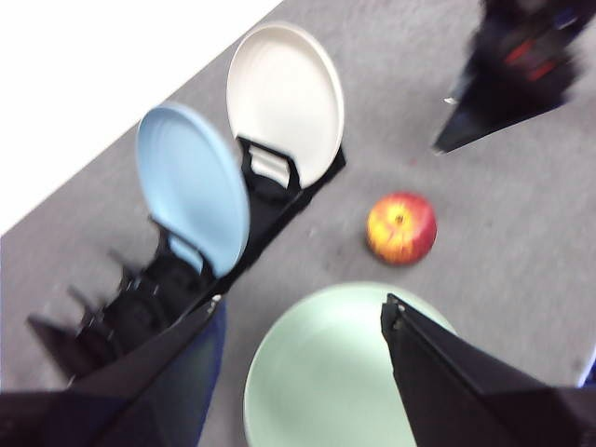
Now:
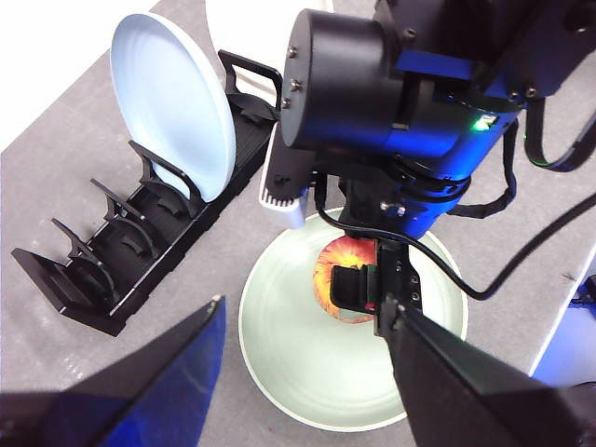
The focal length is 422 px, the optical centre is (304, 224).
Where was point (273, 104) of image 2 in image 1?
[284, 186]
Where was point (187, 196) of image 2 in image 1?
[199, 270]
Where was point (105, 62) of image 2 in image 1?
[130, 140]
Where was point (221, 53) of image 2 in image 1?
[239, 137]
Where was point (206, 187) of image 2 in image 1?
[218, 261]
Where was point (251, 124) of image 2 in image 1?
[264, 202]
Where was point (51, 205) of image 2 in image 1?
[66, 271]
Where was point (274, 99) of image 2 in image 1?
[286, 180]
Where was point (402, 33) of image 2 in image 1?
moved
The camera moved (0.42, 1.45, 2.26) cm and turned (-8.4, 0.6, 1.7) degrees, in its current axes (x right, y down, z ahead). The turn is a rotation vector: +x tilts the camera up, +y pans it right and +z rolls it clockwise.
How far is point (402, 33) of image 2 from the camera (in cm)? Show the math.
Match in image 1: it moved, so can't triangulate
Depth ≈ 15.8 cm
